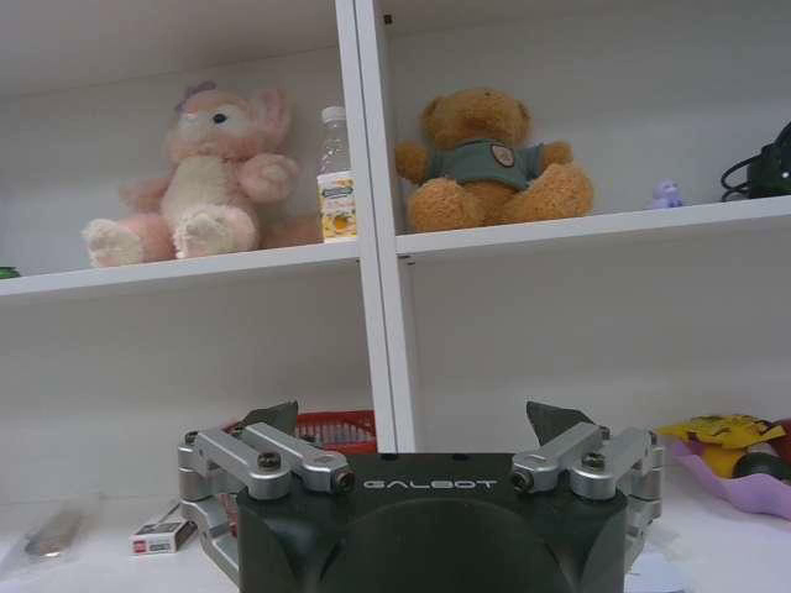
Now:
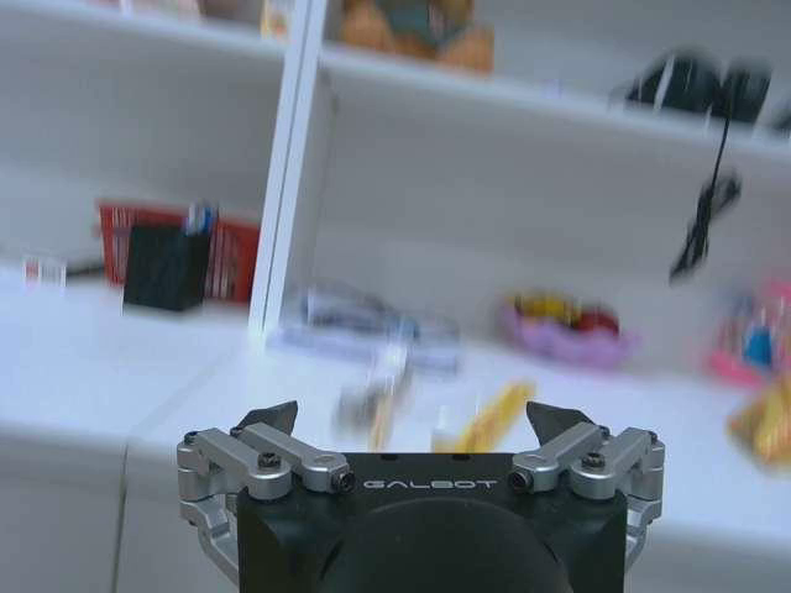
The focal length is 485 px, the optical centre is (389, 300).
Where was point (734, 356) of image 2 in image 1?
out of view
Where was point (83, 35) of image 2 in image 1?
[147, 285]
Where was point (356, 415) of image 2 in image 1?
out of view
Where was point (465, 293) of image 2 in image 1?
[612, 429]
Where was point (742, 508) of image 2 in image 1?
out of view
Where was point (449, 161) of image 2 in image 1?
[550, 286]
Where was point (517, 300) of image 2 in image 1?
[690, 436]
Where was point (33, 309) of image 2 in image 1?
out of view
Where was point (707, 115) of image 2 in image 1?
out of view
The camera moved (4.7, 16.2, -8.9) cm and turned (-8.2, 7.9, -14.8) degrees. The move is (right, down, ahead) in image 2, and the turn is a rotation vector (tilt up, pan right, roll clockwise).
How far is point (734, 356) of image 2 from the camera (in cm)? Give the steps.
In image 1: out of view, so can't triangulate
Depth ~ 82.1 cm
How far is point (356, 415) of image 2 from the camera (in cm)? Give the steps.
In image 1: out of view, so can't triangulate
Depth ~ 38.0 cm
